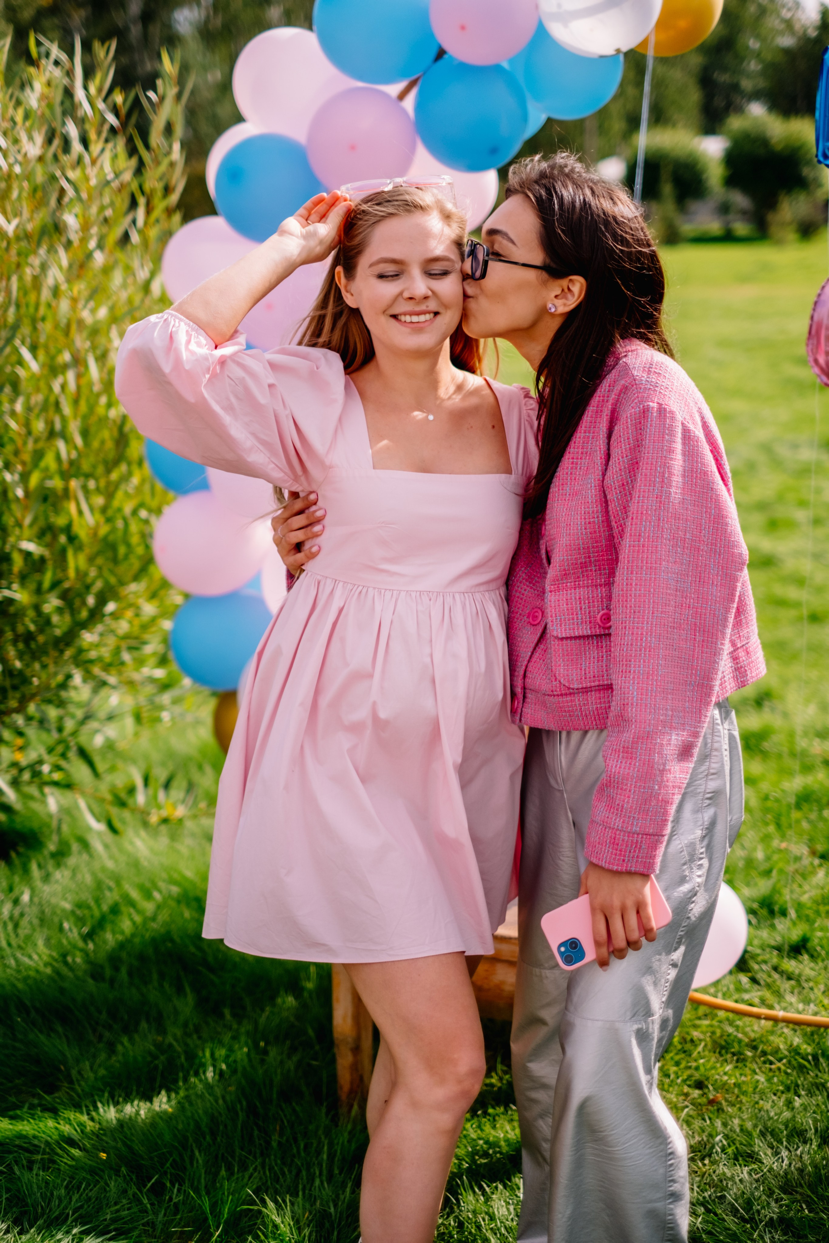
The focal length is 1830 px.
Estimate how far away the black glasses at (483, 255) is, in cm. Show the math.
Endpoints: (467, 240), (568, 274)
Physical span ~ 13.4 cm
Apparent span = sqrt((568 - 467)**2 + (274 - 240)**2) = 107 px
Depth = focal length * physical span / apparent span = 1830 * 13.4 / 107 = 229.2 cm
